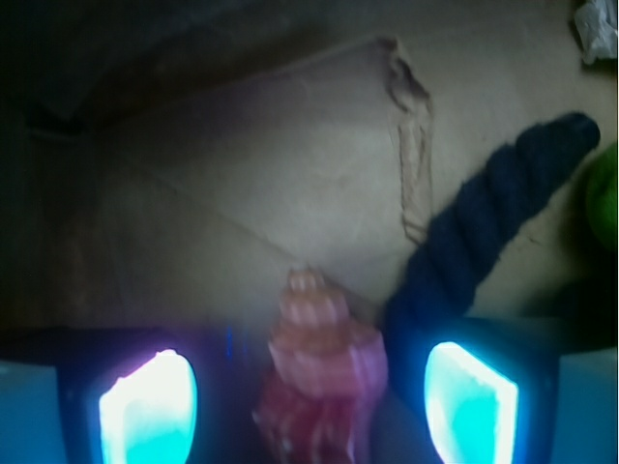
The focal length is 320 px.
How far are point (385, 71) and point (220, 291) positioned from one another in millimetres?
81

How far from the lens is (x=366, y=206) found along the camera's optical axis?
0.09m

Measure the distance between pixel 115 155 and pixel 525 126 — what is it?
4.96 inches

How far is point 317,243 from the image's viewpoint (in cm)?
9.1

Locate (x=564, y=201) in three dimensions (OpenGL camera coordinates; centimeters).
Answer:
(7.5, 0.9, -8.3)

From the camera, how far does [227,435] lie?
0.302 ft

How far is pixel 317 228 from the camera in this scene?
91 mm

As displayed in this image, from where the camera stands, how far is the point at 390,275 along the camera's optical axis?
0.09 meters

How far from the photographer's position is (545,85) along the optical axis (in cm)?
8.5

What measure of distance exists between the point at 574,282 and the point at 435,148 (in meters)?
0.05

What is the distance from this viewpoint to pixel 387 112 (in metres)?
0.09

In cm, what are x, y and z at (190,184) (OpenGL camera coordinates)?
(-3.2, 1.6, -9.8)

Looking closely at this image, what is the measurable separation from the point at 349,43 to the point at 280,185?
0.05m

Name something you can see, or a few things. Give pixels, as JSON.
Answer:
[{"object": "shell", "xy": [324, 358]}]

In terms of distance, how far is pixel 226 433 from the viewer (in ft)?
0.30
